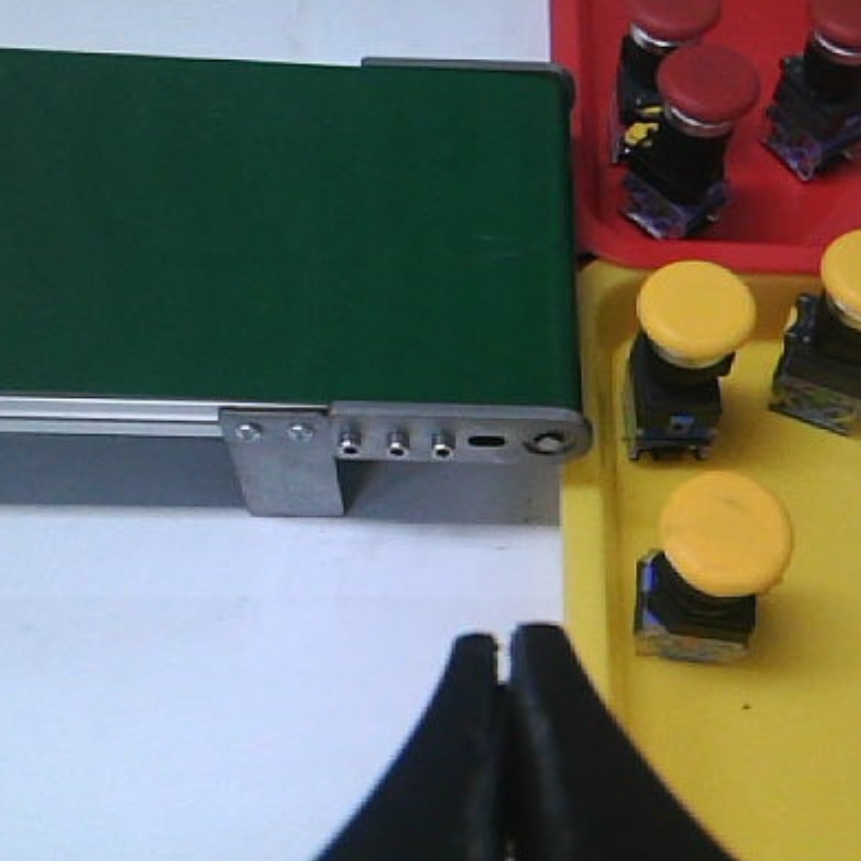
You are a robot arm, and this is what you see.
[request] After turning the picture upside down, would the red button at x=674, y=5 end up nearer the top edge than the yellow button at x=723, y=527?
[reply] No
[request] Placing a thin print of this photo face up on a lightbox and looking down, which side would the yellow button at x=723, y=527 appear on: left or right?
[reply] Right
